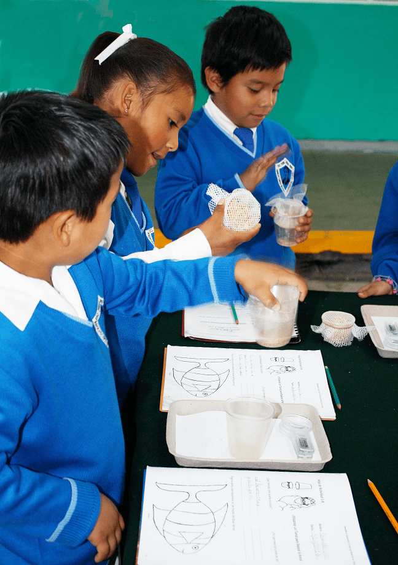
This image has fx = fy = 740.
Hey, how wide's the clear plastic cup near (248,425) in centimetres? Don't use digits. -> Six centimetres
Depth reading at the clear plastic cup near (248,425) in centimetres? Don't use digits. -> One hundred three centimetres
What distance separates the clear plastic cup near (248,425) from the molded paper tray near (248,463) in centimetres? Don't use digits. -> Six centimetres
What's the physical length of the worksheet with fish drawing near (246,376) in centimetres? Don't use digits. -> Twenty-seven centimetres
